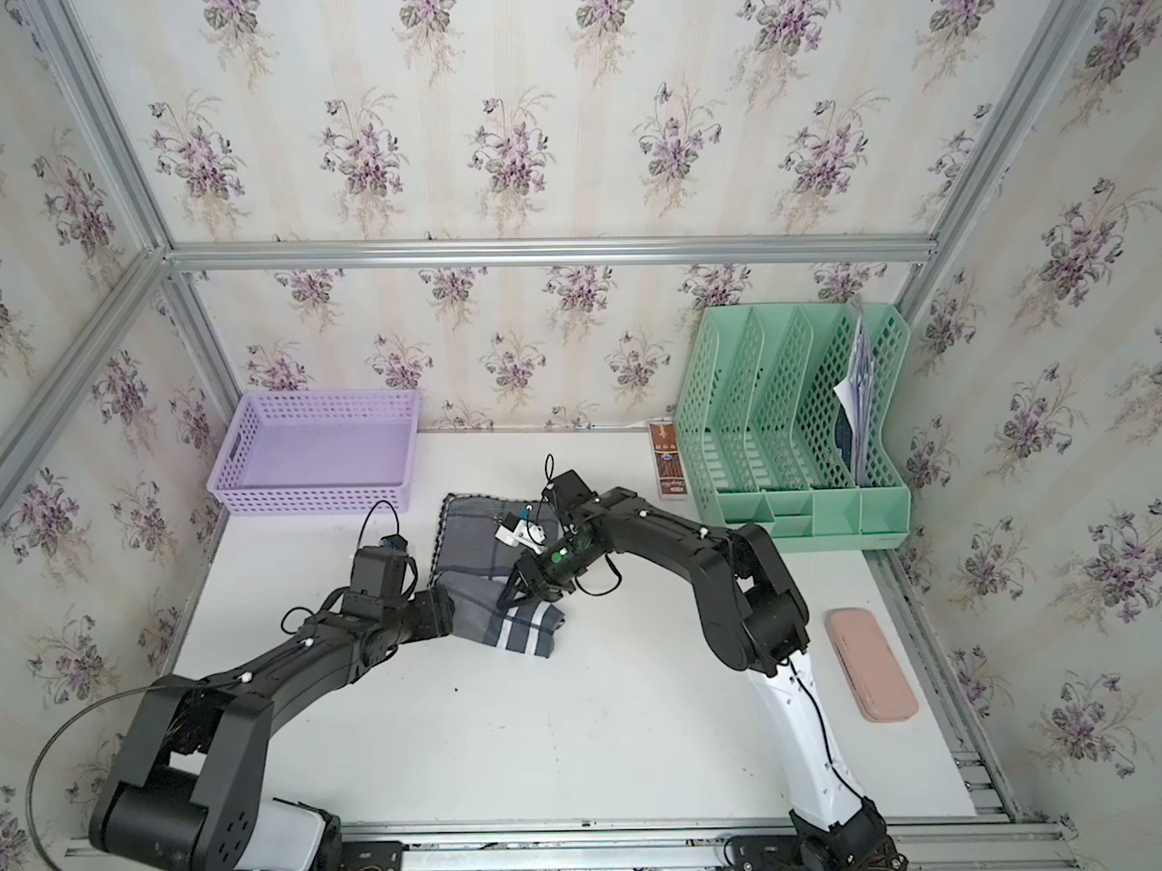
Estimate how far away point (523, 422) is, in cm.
126.4
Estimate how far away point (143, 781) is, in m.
0.436
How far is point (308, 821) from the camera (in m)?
0.638
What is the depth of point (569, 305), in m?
1.079
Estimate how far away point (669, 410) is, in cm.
125.1
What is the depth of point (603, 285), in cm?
105.5
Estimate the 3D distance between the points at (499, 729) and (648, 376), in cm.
69.7
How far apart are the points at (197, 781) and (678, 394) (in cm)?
101.2
